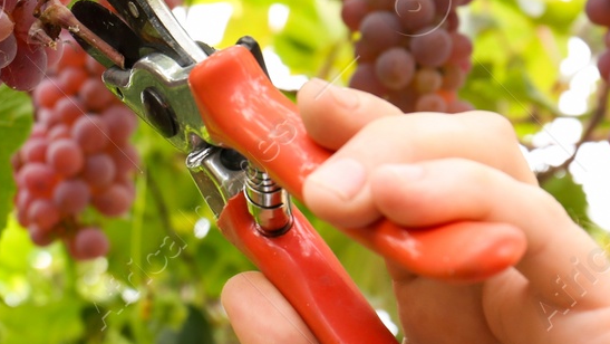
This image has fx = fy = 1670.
camera to the point at (402, 192) longer than camera to the red-handled pruning shears? Answer: no
Is the red plastic handle at pixel (298, 156) nearer to the camera than the point at (441, 56), or the other way round? Answer: red plastic handle at pixel (298, 156)
What depth does the camera see the point at (377, 18) at in centimeters? Roughly is fine. Answer: 57
Depth estimate for the point at (335, 301), please. In centimeters, please. Roughly is fine. Answer: 46
Q: distance between the red plastic handle at pixel (298, 156) and the red-handled pruning shears at pixel (268, 222) in centimeters? Roughly is fine. Answer: 5
For the log: distance between the point at (402, 192) and the point at (335, 301) in centimeters? Roughly is fine. Answer: 8
